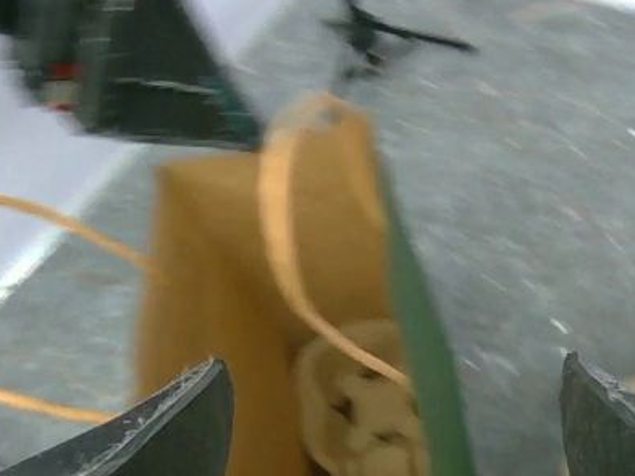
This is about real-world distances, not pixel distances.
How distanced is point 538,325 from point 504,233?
0.316 ft

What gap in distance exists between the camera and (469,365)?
21.05 inches

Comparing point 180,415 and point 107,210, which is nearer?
point 180,415

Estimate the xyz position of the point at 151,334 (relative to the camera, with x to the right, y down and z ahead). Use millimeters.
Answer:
(-71, 43, 310)

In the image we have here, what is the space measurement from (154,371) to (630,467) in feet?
0.780

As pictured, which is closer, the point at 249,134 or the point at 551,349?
the point at 249,134

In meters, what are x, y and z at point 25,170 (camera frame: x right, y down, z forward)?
(-0.314, -0.071, 0.811)

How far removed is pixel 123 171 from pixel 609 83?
520mm

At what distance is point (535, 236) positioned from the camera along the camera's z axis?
58.3 centimetres

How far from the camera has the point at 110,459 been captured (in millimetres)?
94

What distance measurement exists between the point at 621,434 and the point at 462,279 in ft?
1.599

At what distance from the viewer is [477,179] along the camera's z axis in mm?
639

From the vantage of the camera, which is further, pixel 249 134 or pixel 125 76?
pixel 249 134

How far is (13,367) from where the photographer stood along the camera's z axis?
69.1 centimetres

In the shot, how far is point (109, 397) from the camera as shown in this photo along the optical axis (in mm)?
633

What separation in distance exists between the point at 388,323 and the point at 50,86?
0.922 feet

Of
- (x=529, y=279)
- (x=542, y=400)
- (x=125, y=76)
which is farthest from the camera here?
(x=529, y=279)

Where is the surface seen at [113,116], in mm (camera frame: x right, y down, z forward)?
(-77, -46, 287)

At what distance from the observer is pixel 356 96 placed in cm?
75.6

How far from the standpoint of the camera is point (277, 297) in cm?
45.2

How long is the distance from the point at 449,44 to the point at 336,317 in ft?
1.298

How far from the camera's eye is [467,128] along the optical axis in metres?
0.680

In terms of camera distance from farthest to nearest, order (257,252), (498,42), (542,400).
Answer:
(498,42)
(542,400)
(257,252)
